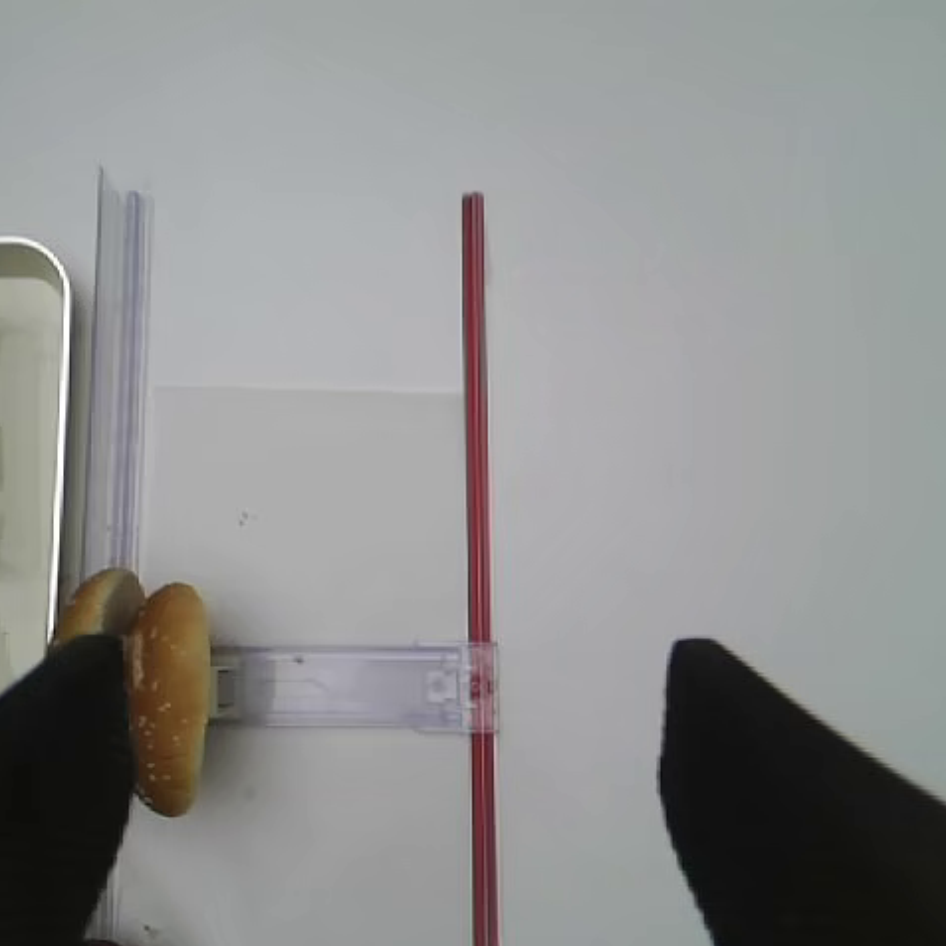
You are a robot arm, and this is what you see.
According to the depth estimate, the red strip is 18.3 inches from the camera.
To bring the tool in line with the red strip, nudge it right.
